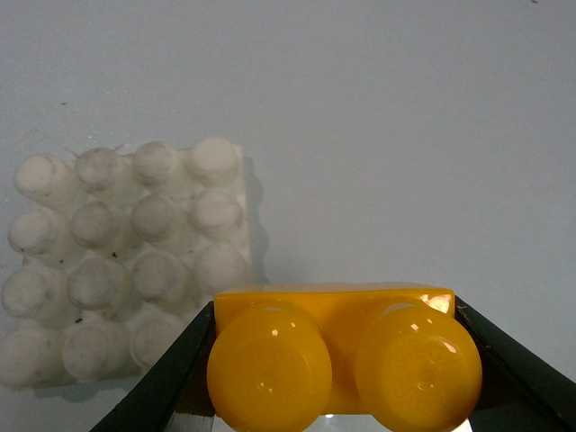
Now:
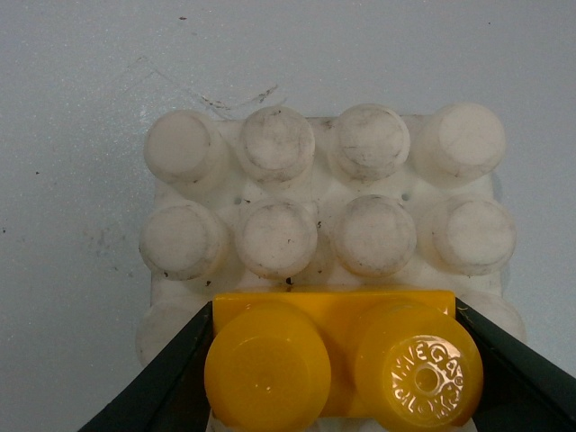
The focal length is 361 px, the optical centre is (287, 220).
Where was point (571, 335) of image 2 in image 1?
hidden
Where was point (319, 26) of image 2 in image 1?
[155, 105]
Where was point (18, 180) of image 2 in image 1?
out of view
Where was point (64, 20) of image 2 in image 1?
out of view
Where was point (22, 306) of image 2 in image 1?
out of view
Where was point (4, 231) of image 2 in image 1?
out of view
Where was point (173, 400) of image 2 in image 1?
on the gripper
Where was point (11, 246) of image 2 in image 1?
out of view
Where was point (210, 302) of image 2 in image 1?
on the gripper
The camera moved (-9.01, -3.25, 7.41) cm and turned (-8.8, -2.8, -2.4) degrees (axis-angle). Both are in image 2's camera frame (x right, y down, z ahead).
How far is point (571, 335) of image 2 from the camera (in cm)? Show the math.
Match in image 1: hidden, so can't triangulate
Estimated depth ≈ 14.1 cm
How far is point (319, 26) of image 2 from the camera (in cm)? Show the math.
Match in image 1: (155, 105)
Lens distortion: small
Corrected for the turn = (155, 105) rotated by (8.8, 2.8, 2.4) degrees = (173, 37)
Parallax in x = 173 − 319 = -146 px
Pixels from centre = 173 − 287 = -114 px
Depth = (focal length × move right − pixels from centre × move ahead) / parallax = (361 × (-9.01) − (-114) × 7.41) / (-146) = (-3252.61 − (-844.74)) / (-146) = -2407.87 / (-146) = 16.5 cm
